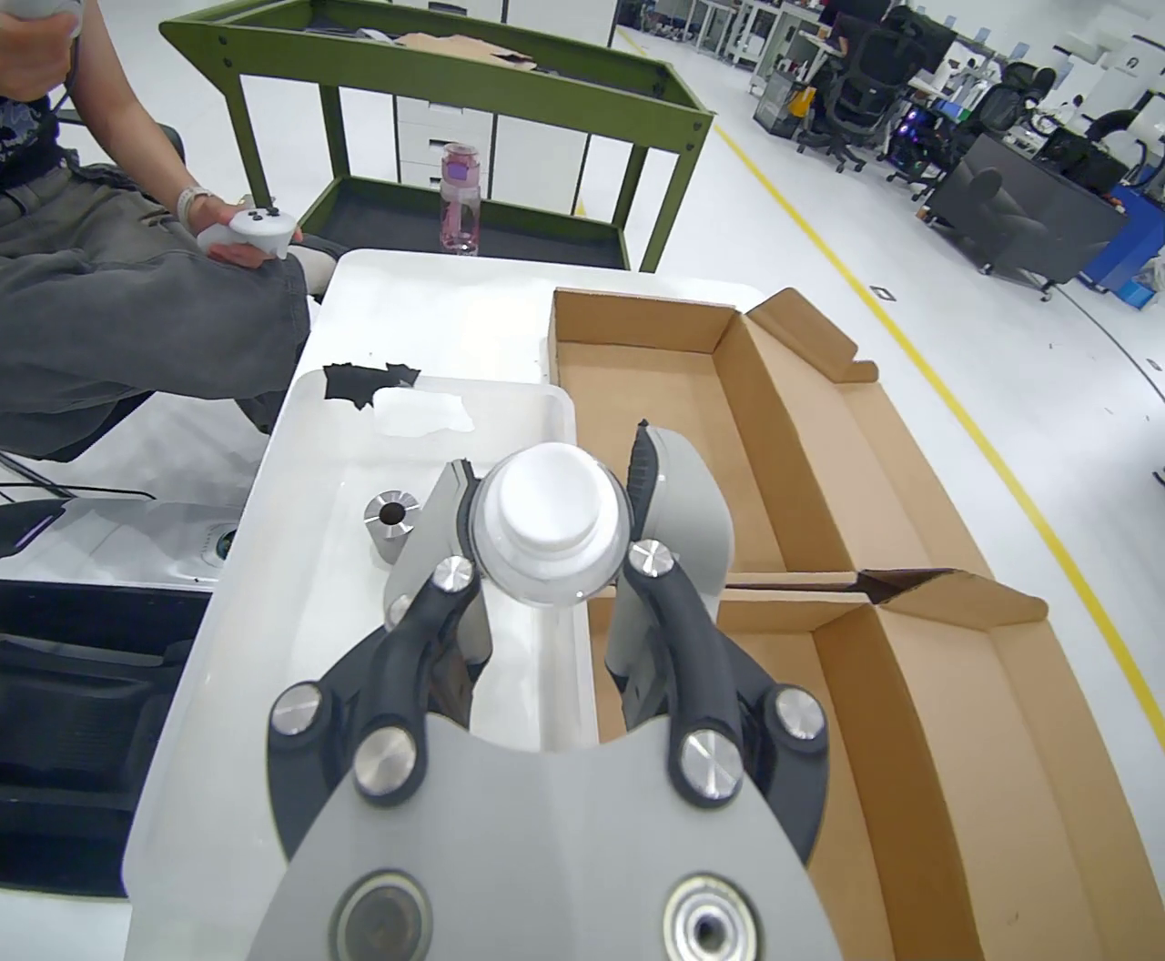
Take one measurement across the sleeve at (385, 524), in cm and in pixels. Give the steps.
True span ≈ 4.2 cm
Endpoints: (375, 547), (400, 491)
Span in pixels = √((400 − 375)² + (547 − 491)²) = 61 px
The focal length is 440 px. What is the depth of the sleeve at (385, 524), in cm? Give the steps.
Depth = focal length × true span ÷ span in pixels = 440 × 4.2 ÷ 61 = 30.3 cm
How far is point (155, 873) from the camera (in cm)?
15.5
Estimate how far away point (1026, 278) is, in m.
2.788
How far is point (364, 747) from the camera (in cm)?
5.7
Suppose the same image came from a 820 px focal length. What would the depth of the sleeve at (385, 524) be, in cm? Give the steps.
Depth = focal length × true span ÷ span in pixels = 820 × 4.2 ÷ 61 = 56.5 cm
